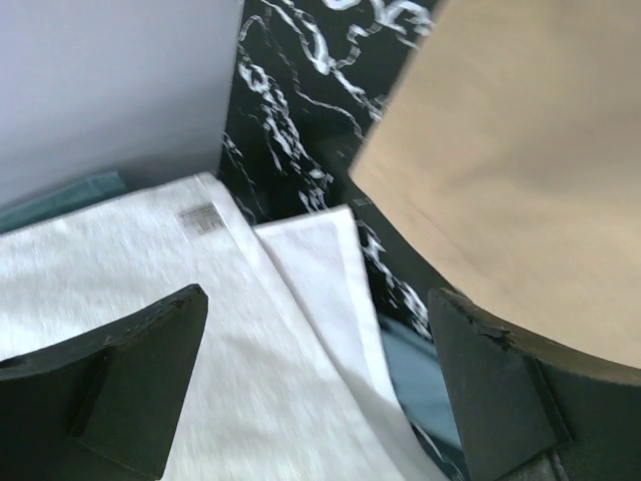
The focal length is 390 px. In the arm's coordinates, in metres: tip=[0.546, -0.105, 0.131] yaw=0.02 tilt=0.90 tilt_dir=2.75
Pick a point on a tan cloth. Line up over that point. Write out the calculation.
Tan cloth: at (499, 160)
Spot straight below the gripper: (479, 208)
Error right in the image ≈ 0.006 m
Error up in the image ≈ 0.029 m
Image right, in the arm's axes = (cos(yaw), sin(yaw)) = (cos(0.02), sin(0.02)) = (1.000, 0.020)
Image up, in the arm's axes = (-sin(yaw), cos(yaw)) = (-0.020, 1.000)
Move = error right · image right + error up · image up = 0.006 · (1.000, 0.020) + 0.029 · (-0.020, 1.000) = (0.005, 0.029) m
New position = tip + move = (0.546, -0.105) + (0.005, 0.029) = (0.551, -0.076) m
Length of the move = √(0.005² + 0.029²) = 0.029 m
Lined up already (within 0.02 m)? 0.029 ≥ 0.02, so no
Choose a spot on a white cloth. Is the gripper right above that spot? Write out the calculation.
White cloth: at (270, 411)
Spot straight below the gripper: (479, 208)
Error right in the image ≈ -0.060 m
Error up in the image ≈ -0.145 m
Image right, in the arm's axes = (cos(yaw), sin(yaw)) = (cos(0.02), sin(0.02)) = (1.000, 0.020)
Image up, in the arm's axes = (-sin(yaw), cos(yaw)) = (-0.020, 1.000)
Move = error right · image right + error up · image up = -0.060 · (1.000, 0.020) + (-0.145) · (-0.020, 1.000) = (-0.057, -0.146) m
New position = tip + move = (0.546, -0.105) + (-0.057, -0.146) = (0.489, -0.251) m
Length of the move = √((-0.057)² + (-0.146)²) = 0.157 m
Lined up (within 0.02 m)? 0.157 ≥ 0.02, so no
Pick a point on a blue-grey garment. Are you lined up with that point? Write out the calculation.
Blue-grey garment: at (98, 187)
Spot straight below the gripper: (479, 208)
Error right in the image ≈ -0.275 m
Error up in the image ≈ -0.042 m (measured parallel to the ground, though from here the point appears above the landing spot)
Image right, in the arm's axes = (cos(yaw), sin(yaw)) = (cos(0.02), sin(0.02)) = (1.000, 0.020)
Image up, in the arm's axes = (-sin(yaw), cos(yaw)) = (-0.020, 1.000)
Move = error right · image right + error up · image up = -0.275 · (1.000, 0.020) + (-0.042) · (-0.020, 1.000) = (-0.274, -0.048) m
New position = tip + move = (0.546, -0.105) + (-0.274, -0.048) = (0.272, -0.153) m
Length of the move = √((-0.274)² + (-0.048)²) = 0.278 m
Lined up (within 0.02 m)? 0.278 ≥ 0.02, so no
